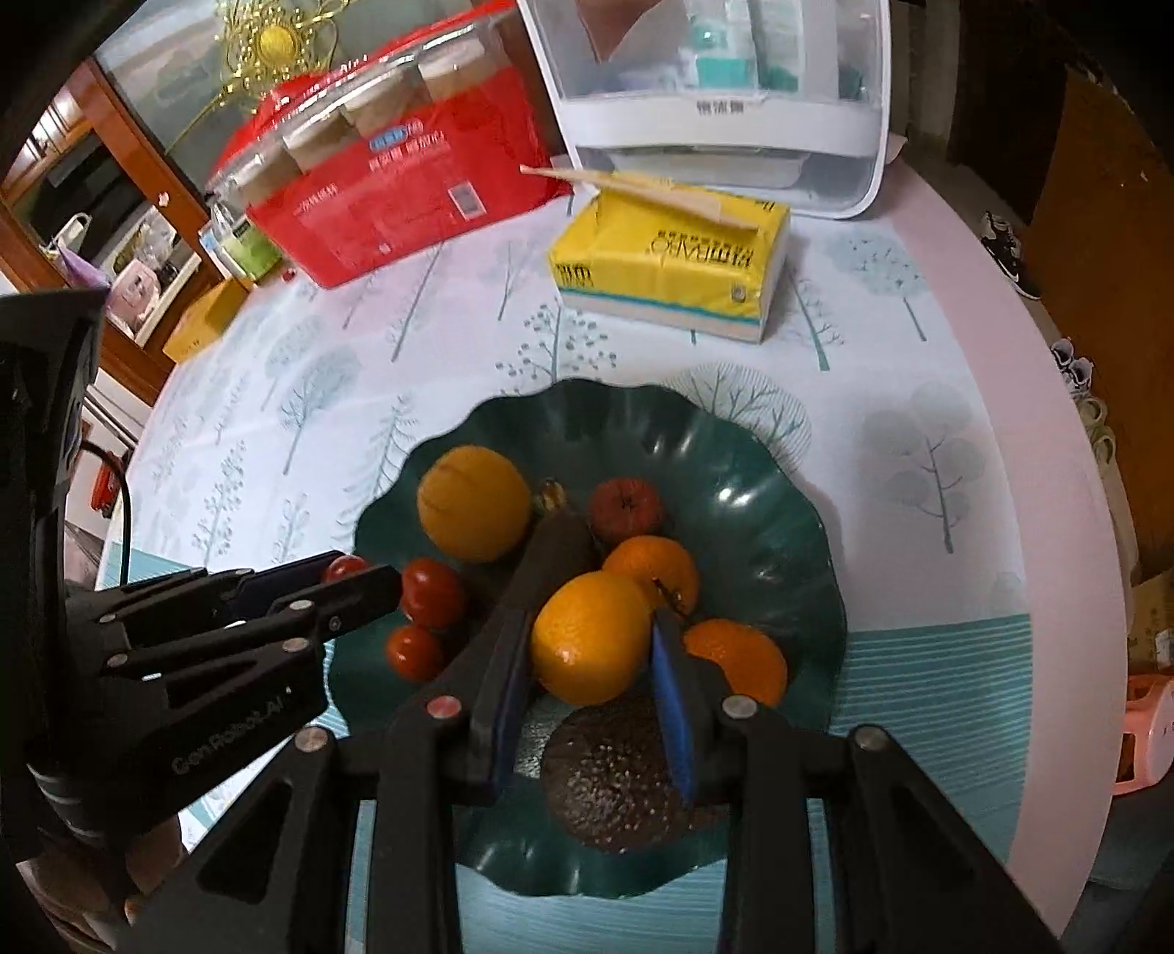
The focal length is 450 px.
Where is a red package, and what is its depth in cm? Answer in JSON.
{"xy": [412, 184], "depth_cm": 29.3}
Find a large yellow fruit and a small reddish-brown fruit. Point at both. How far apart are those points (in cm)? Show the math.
Large yellow fruit: at (474, 503), depth ≈ 17.9 cm
Small reddish-brown fruit: at (626, 507), depth ≈ 18.3 cm
Gap in the image plane ≈ 6.2 cm
Depth gap = 18.3 - 17.9 = 0.4 cm
Straight-line distance = sqrt(gap in the image plane^2 + depth gap^2) = sqrt(6.2^2 + 0.4^2) = 6.2 cm
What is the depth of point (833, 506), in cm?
19.1
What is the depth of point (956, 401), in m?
0.192
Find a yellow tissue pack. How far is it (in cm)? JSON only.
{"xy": [672, 257], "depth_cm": 21.1}
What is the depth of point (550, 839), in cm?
15.1
